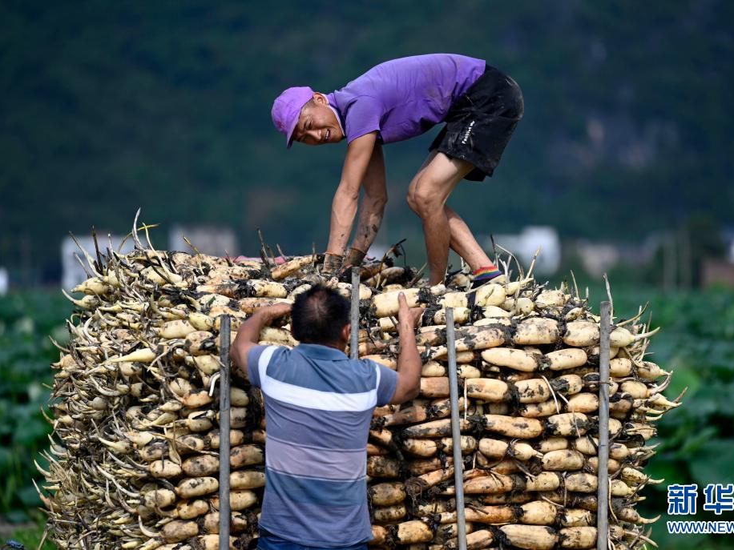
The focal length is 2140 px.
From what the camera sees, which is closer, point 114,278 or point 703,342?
point 114,278

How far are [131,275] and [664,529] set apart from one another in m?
7.44

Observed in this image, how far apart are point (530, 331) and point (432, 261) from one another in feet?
5.69

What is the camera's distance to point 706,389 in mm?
20882

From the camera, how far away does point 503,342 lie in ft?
33.9

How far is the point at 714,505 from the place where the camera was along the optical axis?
17323mm

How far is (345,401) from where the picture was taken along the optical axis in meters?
8.60

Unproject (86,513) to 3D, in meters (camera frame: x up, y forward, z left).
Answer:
(-1.20, 10.79, 1.41)

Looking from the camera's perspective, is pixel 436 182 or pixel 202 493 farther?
pixel 436 182

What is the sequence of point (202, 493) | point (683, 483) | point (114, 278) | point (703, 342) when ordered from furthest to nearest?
point (703, 342)
point (683, 483)
point (114, 278)
point (202, 493)

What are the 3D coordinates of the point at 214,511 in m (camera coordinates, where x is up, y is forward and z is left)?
(-1.07, 9.69, 0.69)

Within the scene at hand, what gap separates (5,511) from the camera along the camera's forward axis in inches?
742

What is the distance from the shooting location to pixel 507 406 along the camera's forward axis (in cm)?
1041

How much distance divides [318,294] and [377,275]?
8.83 ft

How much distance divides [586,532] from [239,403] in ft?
6.15

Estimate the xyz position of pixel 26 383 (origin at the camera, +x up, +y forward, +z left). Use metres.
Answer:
(-1.23, 24.25, 3.86)

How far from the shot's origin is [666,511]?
18715mm

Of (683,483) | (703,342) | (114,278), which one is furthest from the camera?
(703,342)

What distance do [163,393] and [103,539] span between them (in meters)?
0.97

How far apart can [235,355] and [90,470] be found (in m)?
1.82

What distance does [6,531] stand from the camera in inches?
685

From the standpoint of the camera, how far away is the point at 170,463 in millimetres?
9546

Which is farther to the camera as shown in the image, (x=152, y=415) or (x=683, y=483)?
(x=683, y=483)
